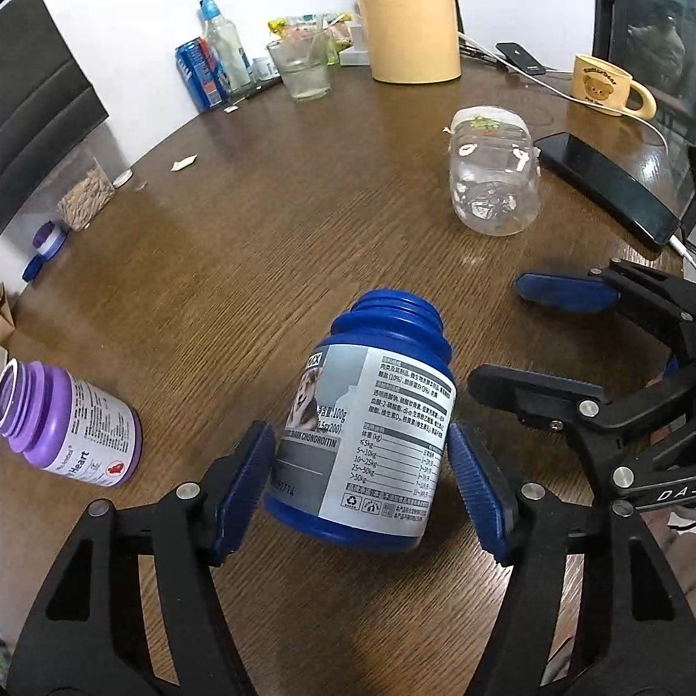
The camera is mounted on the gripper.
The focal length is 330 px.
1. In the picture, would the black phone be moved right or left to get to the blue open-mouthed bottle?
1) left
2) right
1
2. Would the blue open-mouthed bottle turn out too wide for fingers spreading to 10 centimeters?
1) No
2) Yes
1
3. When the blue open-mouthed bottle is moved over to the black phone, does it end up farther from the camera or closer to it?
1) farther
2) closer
1
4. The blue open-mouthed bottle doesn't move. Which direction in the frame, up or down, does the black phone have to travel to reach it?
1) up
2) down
2
